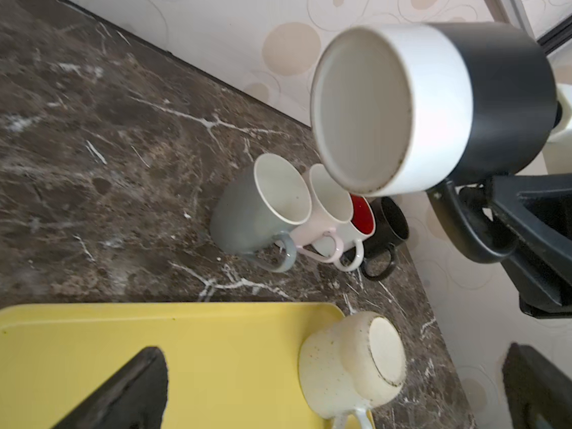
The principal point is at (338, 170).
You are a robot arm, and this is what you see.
1. Please determine the vector pointing from the gripper's fingertips to the grey mug, with components in cm along the camera axes (x right, y down, z forward).
(-6.9, -2.2, 23.8)
2. vector from the fingertips to the handle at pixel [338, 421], camera axes (x right, y down, z forward), in cm?
(0.3, 19.5, 26.8)
